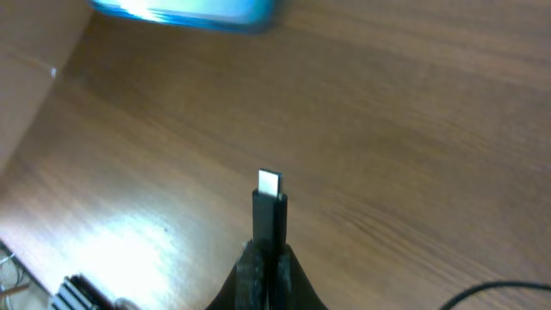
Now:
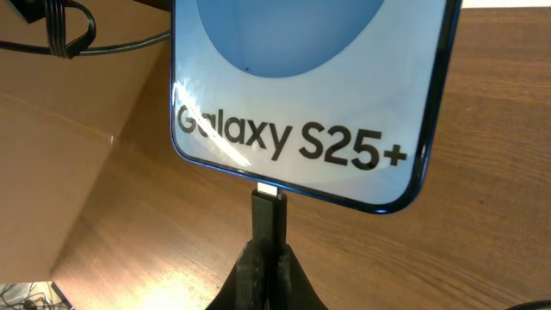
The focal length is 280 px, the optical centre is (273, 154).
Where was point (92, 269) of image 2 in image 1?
[30, 210]
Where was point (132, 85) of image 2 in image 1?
[78, 13]
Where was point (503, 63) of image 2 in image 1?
[458, 32]
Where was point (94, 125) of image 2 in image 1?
[31, 53]
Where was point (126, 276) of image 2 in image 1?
[68, 218]
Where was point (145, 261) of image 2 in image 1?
[90, 203]
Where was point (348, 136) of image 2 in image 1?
moved
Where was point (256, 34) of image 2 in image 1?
out of view
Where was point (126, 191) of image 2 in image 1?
[70, 131]
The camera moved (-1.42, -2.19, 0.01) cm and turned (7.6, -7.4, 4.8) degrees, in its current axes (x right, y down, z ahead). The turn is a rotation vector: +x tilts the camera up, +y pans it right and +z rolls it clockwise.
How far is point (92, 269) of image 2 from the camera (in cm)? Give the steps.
In image 1: (30, 210)
Lens distortion: small
Corrected for the turn = (30, 210) rotated by (-7.6, 7.4, -4.8) degrees = (86, 260)
Parallax in y = 260 - 269 = -9 px, too small to triangulate
Estimated depth ≈ 64.2 cm
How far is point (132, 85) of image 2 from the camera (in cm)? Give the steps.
In image 1: (78, 13)
Lens distortion: small
Corrected for the turn = (78, 13) rotated by (-7.6, 7.4, -4.8) degrees = (127, 78)
Parallax in y = 78 - 85 = -7 px, too small to triangulate
Estimated depth ≈ 77.1 cm
